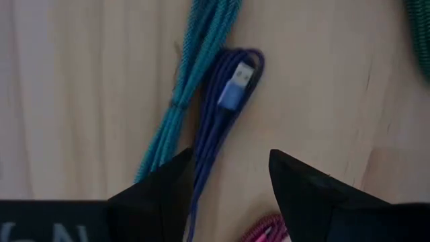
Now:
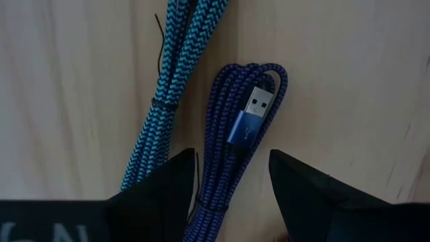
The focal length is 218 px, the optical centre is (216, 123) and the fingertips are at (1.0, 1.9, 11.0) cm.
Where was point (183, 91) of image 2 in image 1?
[194, 91]
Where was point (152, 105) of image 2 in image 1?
[169, 104]
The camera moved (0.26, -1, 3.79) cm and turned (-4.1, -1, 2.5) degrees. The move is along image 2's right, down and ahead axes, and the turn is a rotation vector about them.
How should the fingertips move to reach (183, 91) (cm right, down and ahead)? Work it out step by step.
Same point in image 1: (194, 91)
Lens distortion: small, but the parallax is too slight for a reliable depth
Depth ≈ 10.1 cm
Right of the camera = (x - centre x) · depth / focal length = (183 - 216) · 10.1 / 218 = -1.5 cm
Down from the camera = (y - centre y) · depth / focal length = (91 - 123) · 10.1 / 218 = -1.5 cm
From the fingertips = (right, down, depth) - fingertips = (-1.5, -1.5, 10.1) - (1.0, 1.9, 11.0) = (-2.5, -3.4, -0.9) cm
Is that point where the fingertips would close? no
